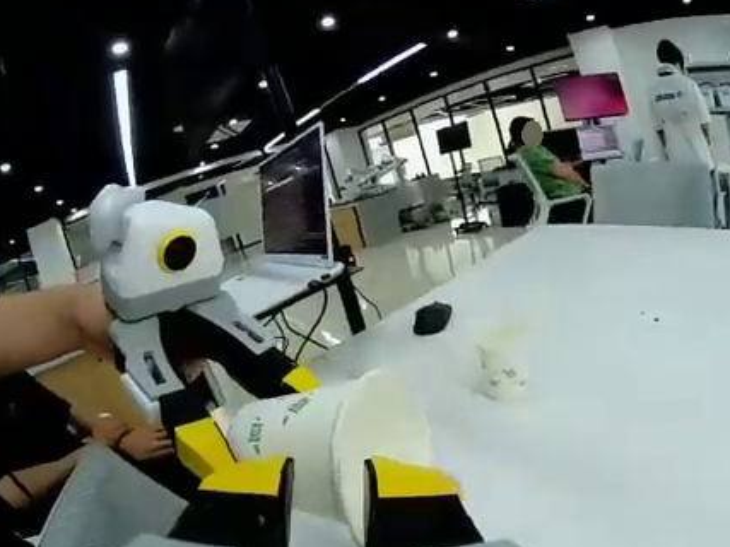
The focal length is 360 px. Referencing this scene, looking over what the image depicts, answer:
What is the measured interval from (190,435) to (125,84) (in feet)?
10.97

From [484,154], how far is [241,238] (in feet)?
12.72

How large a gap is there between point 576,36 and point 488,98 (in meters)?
1.79

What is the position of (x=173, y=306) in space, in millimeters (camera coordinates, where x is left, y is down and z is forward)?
(122, 21, 207)

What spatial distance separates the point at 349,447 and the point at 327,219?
0.47m

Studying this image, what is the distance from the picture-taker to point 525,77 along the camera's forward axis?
436.2cm

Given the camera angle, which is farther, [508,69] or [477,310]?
[508,69]

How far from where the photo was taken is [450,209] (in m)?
5.12

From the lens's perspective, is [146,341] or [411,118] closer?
[146,341]

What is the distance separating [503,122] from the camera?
4.80 m

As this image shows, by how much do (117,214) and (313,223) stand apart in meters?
0.44

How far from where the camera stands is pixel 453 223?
16.296ft

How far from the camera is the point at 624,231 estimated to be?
2.783 feet

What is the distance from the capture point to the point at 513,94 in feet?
15.00

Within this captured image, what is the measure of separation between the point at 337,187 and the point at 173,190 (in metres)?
2.51

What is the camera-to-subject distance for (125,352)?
168 millimetres

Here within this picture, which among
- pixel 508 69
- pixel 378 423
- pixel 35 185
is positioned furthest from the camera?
pixel 508 69

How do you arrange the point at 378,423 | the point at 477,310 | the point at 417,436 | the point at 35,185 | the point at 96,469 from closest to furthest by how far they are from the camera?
the point at 378,423, the point at 417,436, the point at 96,469, the point at 477,310, the point at 35,185

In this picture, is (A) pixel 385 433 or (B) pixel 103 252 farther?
(B) pixel 103 252

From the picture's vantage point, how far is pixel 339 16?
2.90 m

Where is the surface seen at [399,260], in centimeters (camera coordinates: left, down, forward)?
(-37.0, -13.7, 388.0)

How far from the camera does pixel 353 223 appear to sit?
4861 millimetres

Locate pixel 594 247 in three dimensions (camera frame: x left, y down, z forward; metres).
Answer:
(-0.605, -0.072, 0.808)
